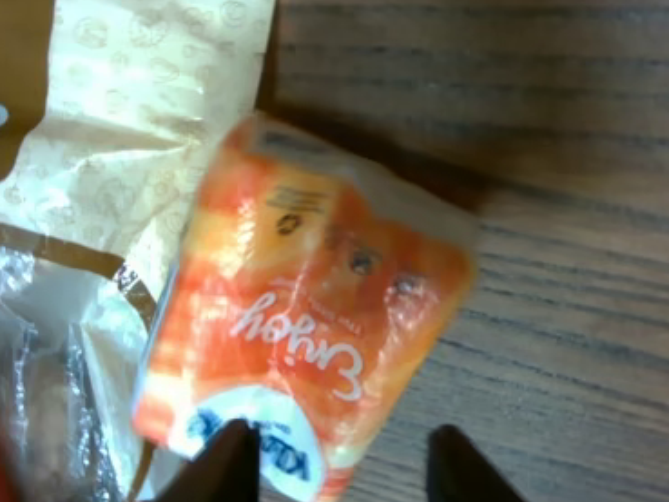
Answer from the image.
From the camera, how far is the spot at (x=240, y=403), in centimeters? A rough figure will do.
10 centimeters
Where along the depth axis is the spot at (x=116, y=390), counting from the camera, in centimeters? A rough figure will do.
15 centimeters
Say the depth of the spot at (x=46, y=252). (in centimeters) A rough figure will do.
13 centimeters
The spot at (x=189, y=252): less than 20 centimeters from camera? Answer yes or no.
yes
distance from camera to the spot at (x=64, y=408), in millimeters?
150 millimeters
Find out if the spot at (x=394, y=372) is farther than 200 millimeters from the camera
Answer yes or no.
no
